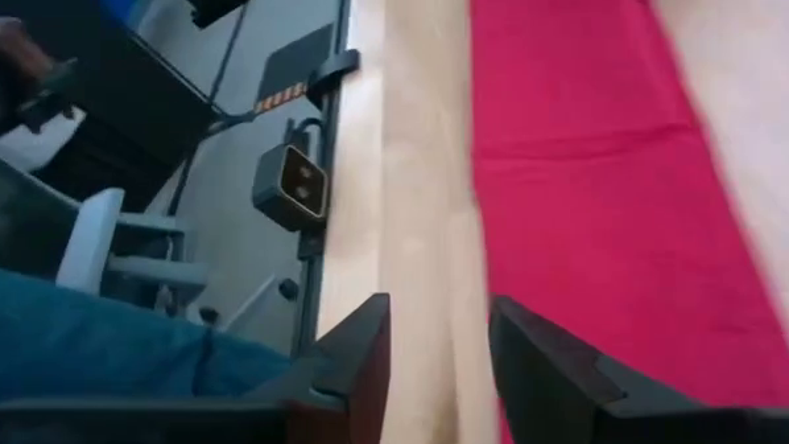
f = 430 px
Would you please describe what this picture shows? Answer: A robot's or hand-held gripper's dark fingers are above a pale wooden surface with a red cloth on it, while a wheeled chair base and a dark box-shaped fixture can be seen off to the left.
Advance the TCP 70 millimetres along its approach direction: would it remain short of the red cloth seen at x=586, y=194? Answer yes or no. Answer: yes
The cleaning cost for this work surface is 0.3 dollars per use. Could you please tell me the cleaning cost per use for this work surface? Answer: The cleaning cost is 0.3 dollars per use.
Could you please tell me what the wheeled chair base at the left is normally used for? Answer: It supports a chair and lets it roll across the floor.
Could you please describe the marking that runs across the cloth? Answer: A horizontal crease or fold line runs across the cloth.
